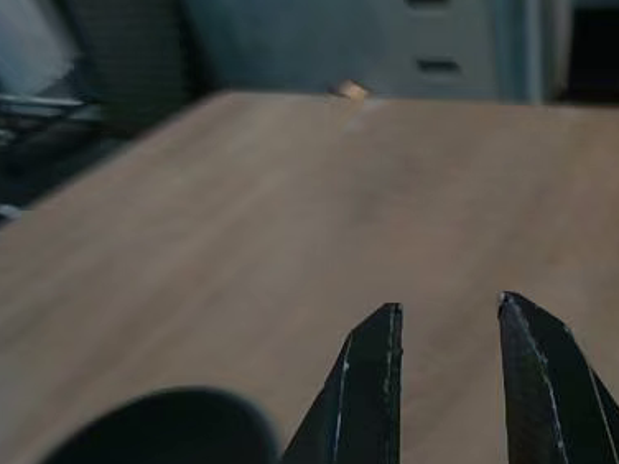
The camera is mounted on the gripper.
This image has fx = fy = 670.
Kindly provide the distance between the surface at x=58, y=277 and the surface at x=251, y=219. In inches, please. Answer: 5.9
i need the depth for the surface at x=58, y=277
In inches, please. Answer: 21.0
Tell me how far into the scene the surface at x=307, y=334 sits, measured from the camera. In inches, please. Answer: 15.3
